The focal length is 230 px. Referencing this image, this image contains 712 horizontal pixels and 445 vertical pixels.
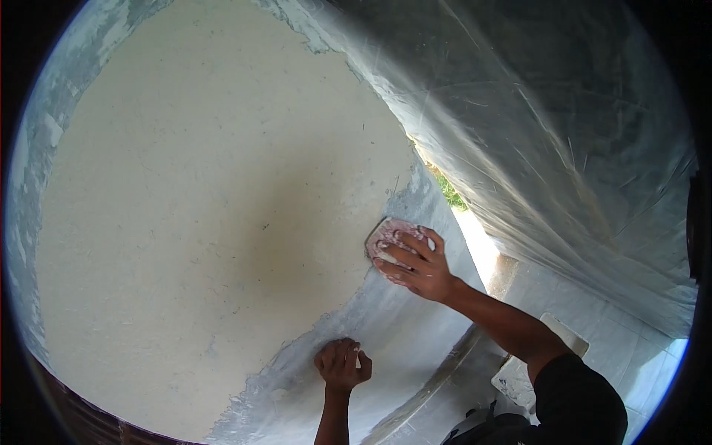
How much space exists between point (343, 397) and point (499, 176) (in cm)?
62.2

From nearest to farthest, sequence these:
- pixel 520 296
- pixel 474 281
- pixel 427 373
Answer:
1. pixel 474 281
2. pixel 427 373
3. pixel 520 296

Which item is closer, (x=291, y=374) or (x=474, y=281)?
(x=291, y=374)

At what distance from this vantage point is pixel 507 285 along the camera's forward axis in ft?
3.881

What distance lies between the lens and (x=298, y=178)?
0.880 feet

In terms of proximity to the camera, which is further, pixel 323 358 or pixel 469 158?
pixel 469 158

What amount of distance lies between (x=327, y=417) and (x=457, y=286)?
0.378 meters

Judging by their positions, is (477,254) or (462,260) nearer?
(462,260)

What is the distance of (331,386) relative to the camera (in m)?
0.387

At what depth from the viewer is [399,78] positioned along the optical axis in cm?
33.9

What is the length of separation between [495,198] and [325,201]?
1.836ft

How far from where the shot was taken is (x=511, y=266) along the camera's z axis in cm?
121.6

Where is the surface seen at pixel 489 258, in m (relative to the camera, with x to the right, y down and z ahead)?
(0.935, 0.210, 1.381)

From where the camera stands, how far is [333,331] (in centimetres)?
38.3

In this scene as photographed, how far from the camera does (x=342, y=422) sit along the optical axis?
13.70 inches

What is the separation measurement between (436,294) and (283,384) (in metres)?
0.343

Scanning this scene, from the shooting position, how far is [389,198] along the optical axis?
0.354 metres

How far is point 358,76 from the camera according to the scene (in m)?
0.259

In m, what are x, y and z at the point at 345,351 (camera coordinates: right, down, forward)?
(-0.018, 0.223, 0.370)

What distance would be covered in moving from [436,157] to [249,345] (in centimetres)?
61.9

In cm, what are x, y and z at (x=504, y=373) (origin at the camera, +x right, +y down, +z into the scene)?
(59.1, 57.6, 62.0)

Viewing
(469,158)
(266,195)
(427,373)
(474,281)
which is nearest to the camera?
(266,195)

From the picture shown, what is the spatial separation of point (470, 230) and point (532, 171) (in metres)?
1.368
